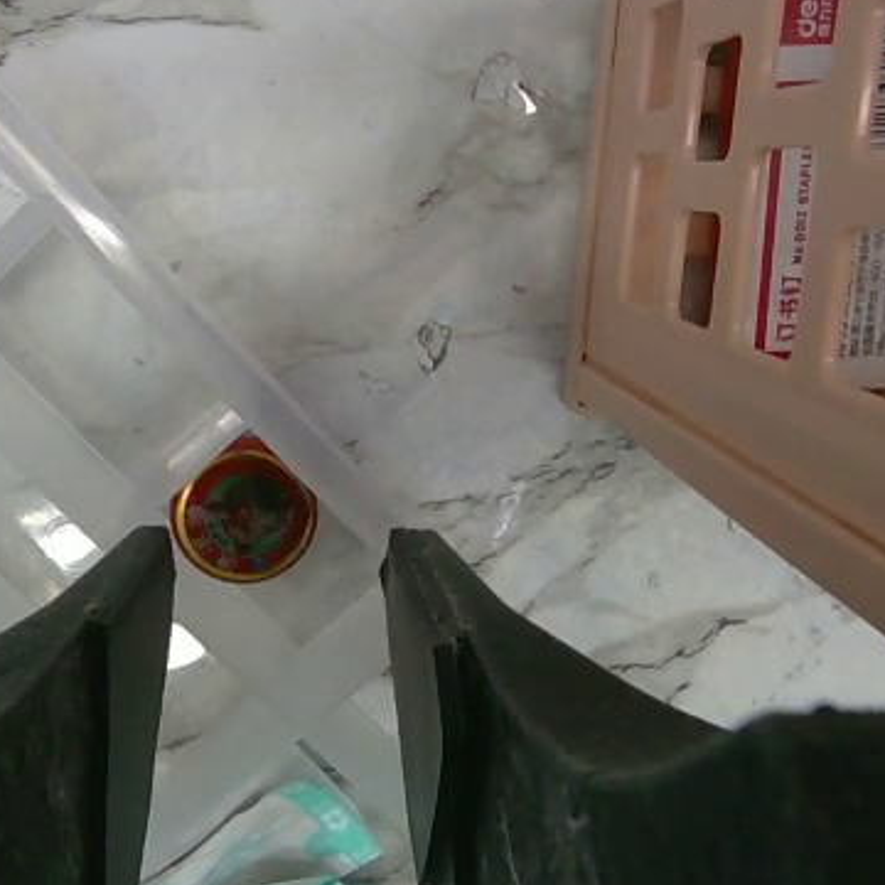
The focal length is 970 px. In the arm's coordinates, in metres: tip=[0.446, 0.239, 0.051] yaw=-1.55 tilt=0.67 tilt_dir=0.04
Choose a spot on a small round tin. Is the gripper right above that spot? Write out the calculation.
Small round tin: pixel (242, 517)
Where the gripper would land: (283, 509)
Error right in the image ≈ -0.007 m
Error up in the image ≈ -0.002 m
Image right, in the arm's axes = (cos(yaw), sin(yaw)) = (cos(-1.55), sin(-1.55)) = (0.021, -1.000)
Image up, in the arm's axes = (-sin(yaw), cos(yaw)) = (1.000, 0.021)
Move = error right * image right + error up * image up = -0.007 * (0.021, -1.000) + (-0.002) * (1.000, 0.021) = (-0.002, 0.007) m
Goal = tip + move = (0.446, 0.239) + (-0.002, 0.007) = (0.444, 0.246) m
Distance to move = sqrt((-0.002)^2 + 0.007^2) = 0.007 m
Lined up (within 0.02 m)? 0.007 < 0.02, so yes
